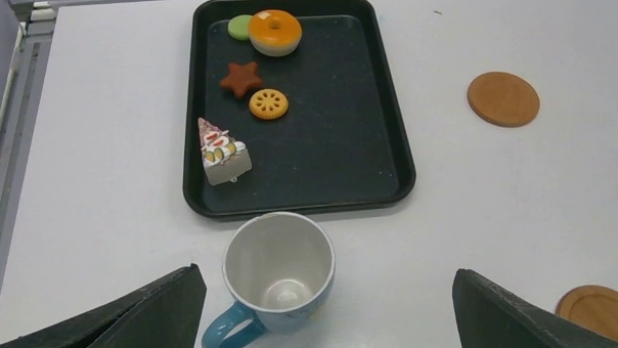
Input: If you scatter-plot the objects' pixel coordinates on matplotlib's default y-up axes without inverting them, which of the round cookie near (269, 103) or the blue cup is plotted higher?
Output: the blue cup
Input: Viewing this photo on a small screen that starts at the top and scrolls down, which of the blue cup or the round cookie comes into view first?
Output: the round cookie
